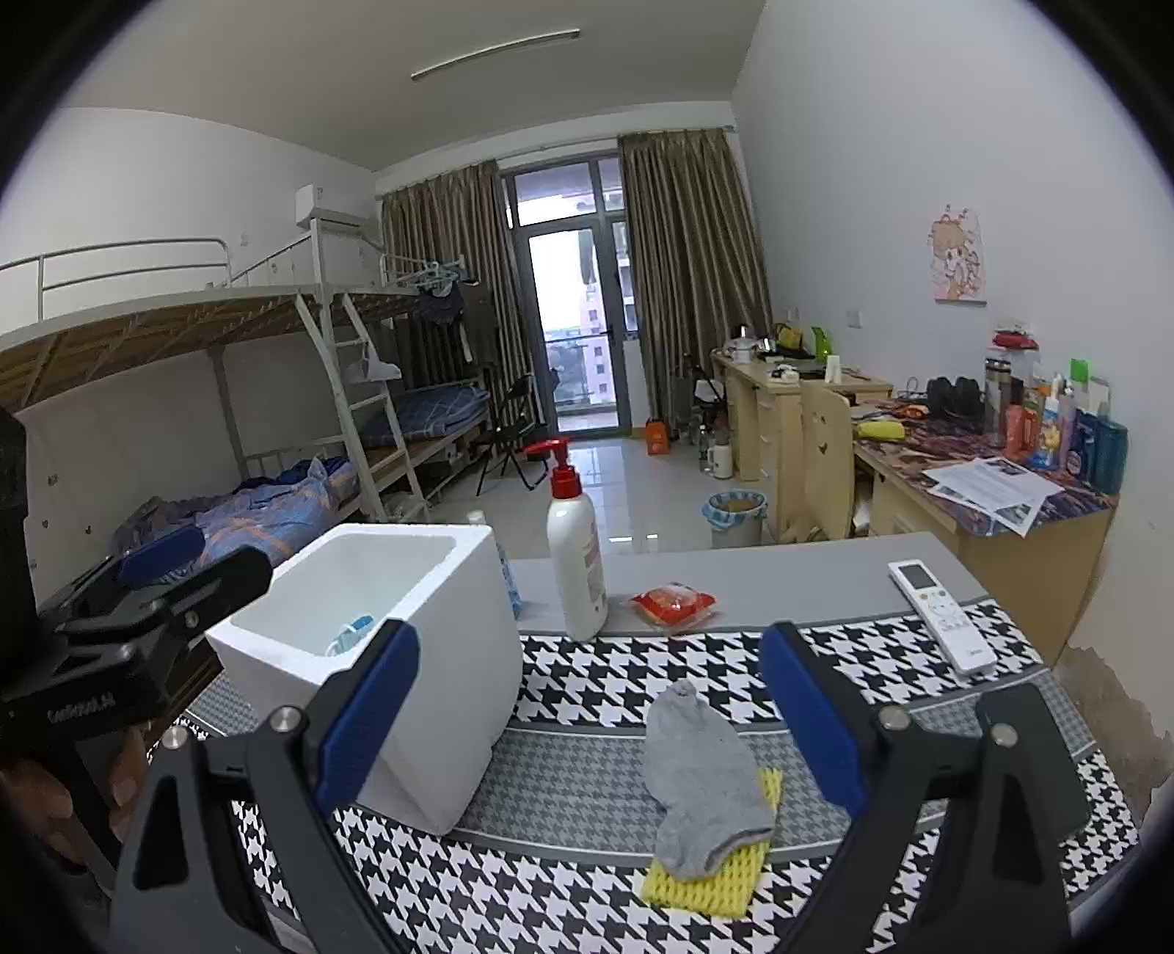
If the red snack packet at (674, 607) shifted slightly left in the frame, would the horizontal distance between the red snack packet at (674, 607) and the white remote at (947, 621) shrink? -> no
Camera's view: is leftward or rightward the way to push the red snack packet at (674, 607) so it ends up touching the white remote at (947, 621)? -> rightward
